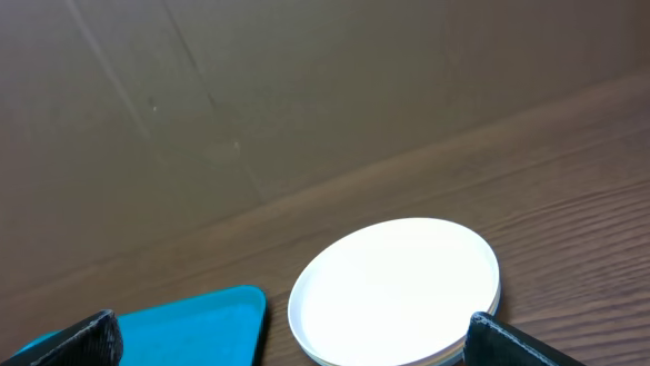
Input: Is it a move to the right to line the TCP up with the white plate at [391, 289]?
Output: Yes.
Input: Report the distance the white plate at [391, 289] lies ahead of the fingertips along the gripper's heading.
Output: Moving straight along its axis, the tool tip reaches the level of the white plate at [391, 289] after 20.4 cm.
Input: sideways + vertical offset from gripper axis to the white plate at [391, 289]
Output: In the gripper's frame, pointing the fingers straight at the white plate at [391, 289] calls for a shift of 9.4 cm to the right and 14.9 cm down.
